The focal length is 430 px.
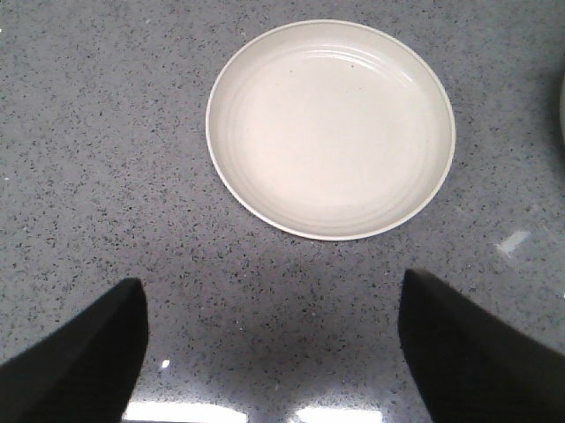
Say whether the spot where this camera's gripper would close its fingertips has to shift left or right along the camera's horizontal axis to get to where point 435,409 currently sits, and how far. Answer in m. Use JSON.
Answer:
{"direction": "right", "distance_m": 0.037}

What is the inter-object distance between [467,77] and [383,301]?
0.717 feet

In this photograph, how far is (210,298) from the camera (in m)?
0.323

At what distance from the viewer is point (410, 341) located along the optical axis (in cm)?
11.4

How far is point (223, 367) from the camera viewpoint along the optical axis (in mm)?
307

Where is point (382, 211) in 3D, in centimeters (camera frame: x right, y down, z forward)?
(8.4, 1.3, 33.4)

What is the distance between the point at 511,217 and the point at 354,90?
0.162 meters

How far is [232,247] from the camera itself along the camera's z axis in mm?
337

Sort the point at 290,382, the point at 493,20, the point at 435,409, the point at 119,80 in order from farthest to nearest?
the point at 493,20
the point at 119,80
the point at 290,382
the point at 435,409

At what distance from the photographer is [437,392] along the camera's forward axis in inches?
3.93

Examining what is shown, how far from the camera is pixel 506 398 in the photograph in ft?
0.235

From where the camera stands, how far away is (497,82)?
39.4cm

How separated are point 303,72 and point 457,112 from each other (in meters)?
0.138

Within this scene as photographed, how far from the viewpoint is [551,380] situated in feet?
0.225

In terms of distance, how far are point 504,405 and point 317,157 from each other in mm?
291

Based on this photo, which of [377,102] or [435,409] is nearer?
[435,409]

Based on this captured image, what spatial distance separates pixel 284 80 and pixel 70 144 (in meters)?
0.188

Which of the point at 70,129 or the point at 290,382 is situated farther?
the point at 70,129

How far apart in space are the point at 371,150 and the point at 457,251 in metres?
0.102

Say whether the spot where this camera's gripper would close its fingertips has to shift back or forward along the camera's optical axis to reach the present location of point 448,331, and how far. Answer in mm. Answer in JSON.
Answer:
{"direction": "back", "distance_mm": 27}

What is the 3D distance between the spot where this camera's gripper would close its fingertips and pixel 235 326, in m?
0.208

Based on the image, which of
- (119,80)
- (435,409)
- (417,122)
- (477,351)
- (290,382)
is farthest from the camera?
(119,80)

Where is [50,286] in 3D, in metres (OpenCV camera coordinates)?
(-0.162, 0.068, 0.326)

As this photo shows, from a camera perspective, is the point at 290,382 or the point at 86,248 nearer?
the point at 290,382

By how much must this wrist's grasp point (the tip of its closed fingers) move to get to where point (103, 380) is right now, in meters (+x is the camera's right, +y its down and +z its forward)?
(-0.035, 0.008, -0.029)

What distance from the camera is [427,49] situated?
405 mm

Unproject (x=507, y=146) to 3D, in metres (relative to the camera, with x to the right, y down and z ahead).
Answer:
(0.196, -0.040, 0.371)
